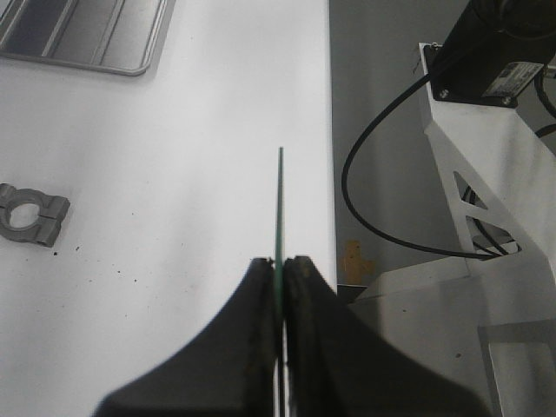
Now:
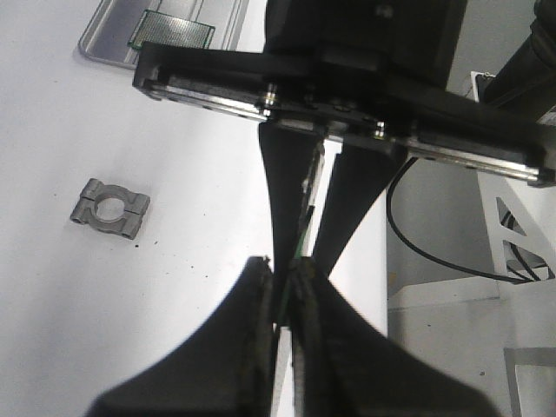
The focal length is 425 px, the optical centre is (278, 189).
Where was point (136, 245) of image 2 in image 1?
[55, 253]
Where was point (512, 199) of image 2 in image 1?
[470, 172]
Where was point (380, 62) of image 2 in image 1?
moved
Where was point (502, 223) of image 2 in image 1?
[463, 199]
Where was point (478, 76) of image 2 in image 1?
[425, 48]
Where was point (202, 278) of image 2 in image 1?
[131, 283]
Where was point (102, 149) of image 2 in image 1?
[16, 152]
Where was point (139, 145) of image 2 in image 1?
[58, 144]
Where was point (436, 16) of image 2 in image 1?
moved
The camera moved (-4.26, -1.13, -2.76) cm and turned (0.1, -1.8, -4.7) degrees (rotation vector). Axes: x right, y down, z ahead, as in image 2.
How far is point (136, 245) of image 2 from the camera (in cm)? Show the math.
Match in image 1: (55, 253)
Lens distortion: small
Without the rotation = (55, 253) rotated by (-0.1, 1.8, 4.7) degrees = (67, 235)
Shift in x = 67 − 136 = -69 px
Pixels from centre = 67 − 278 = -211 px
Depth = (focal length × move right − pixels from centre × move ahead) / shift = (425 × (-4.26) − (-211) × (-2.76)) / (-69) = (-1810.5 − 582.36) / (-69) = -2392.86 / (-69) = 34.7 cm
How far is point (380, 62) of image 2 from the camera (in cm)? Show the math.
Match in image 1: it moved, so can't triangulate
Depth by eye ≈ 13.2 cm
